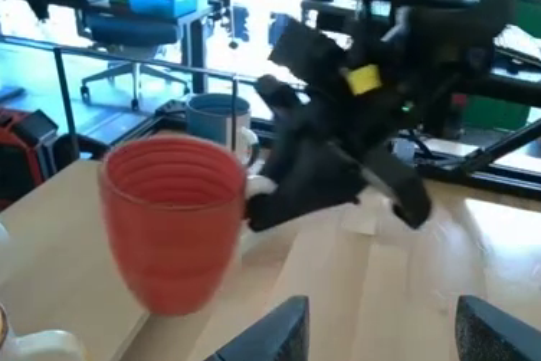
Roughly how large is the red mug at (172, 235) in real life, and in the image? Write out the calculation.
Actual size ≈ 12.4 cm
Opposite edges: (172, 135), (172, 315)
Size in pixels = 315 − 135 = 180 px
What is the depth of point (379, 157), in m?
0.284
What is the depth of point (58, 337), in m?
0.253
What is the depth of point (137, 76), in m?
3.135
